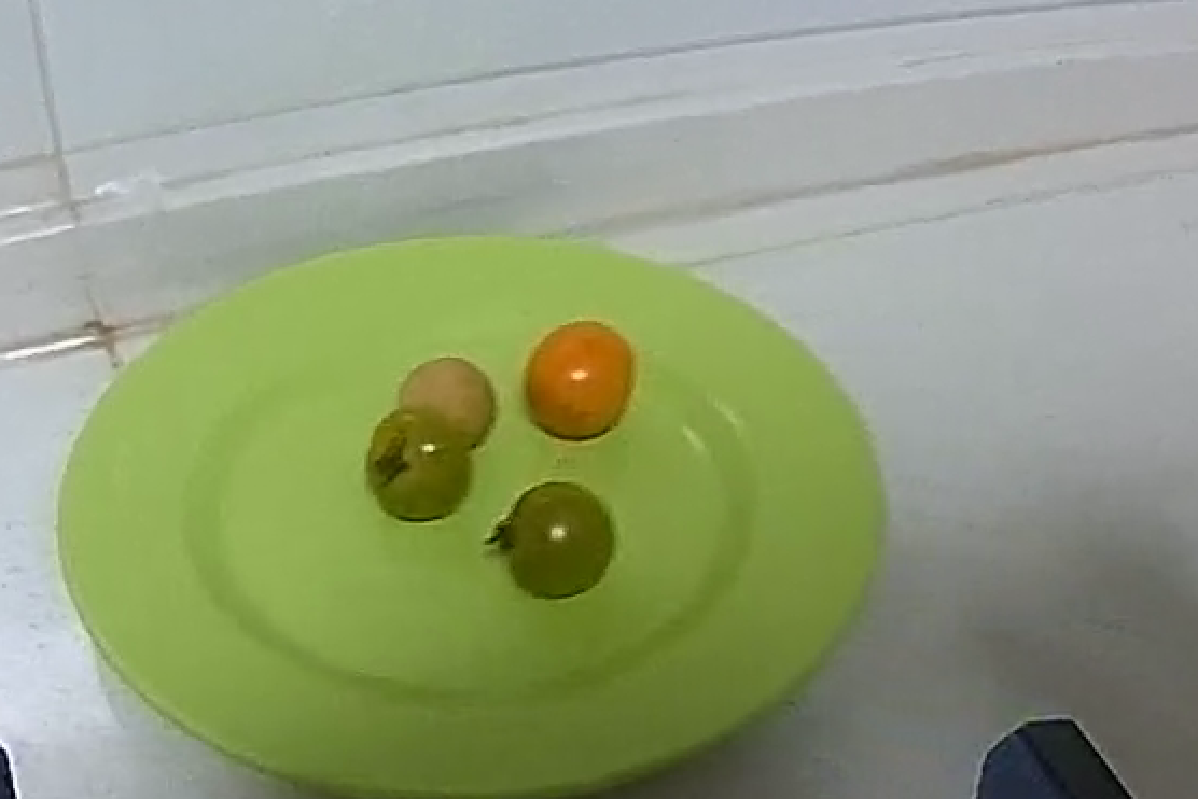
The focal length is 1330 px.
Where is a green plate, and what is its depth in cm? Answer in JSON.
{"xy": [337, 645], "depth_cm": 32.0}
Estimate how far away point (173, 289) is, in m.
0.435
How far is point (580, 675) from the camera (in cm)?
31.1
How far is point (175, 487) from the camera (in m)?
0.354
